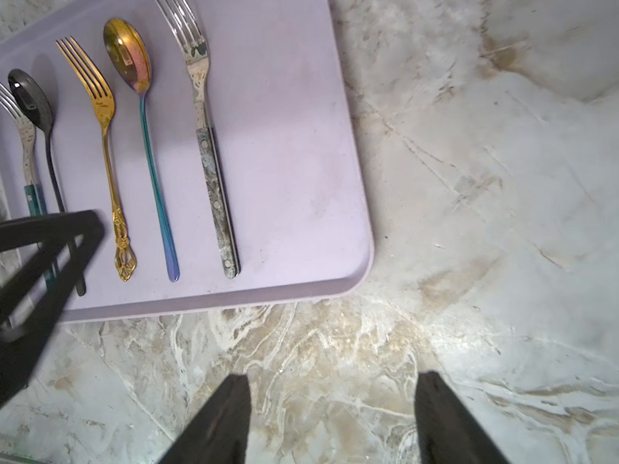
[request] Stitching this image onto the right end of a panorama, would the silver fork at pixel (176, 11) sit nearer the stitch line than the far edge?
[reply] yes
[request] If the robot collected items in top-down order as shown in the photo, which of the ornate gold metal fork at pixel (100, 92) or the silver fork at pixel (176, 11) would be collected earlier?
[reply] the silver fork
